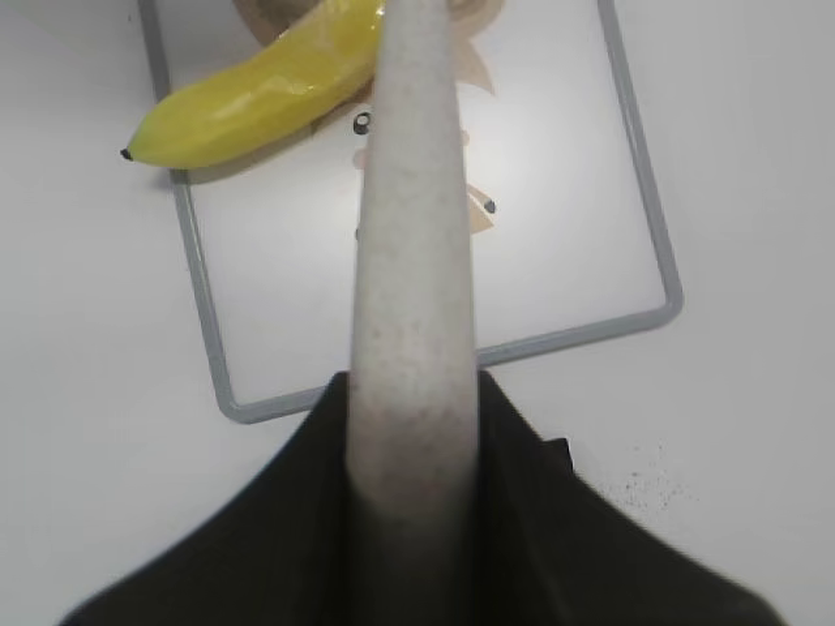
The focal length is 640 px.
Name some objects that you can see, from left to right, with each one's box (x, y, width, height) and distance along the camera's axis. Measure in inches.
1. yellow banana: [121, 0, 264, 170], 10.8 in
2. white board: [158, 0, 510, 406], 11.7 in

